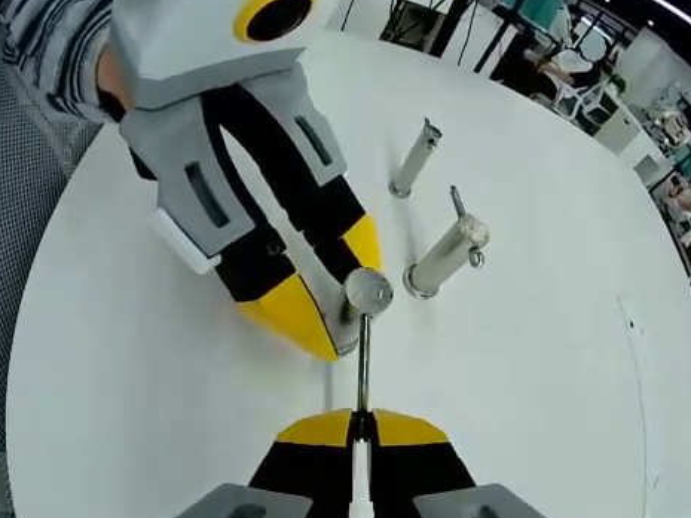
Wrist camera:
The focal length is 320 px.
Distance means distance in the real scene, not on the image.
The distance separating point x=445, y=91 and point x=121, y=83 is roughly 402 mm.
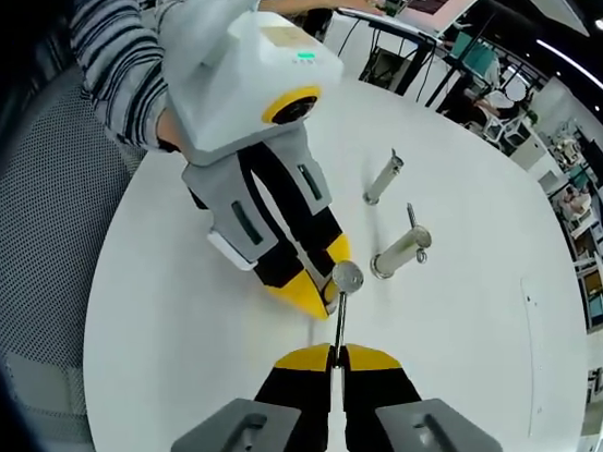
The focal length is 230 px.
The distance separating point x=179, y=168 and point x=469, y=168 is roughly 484 mm.
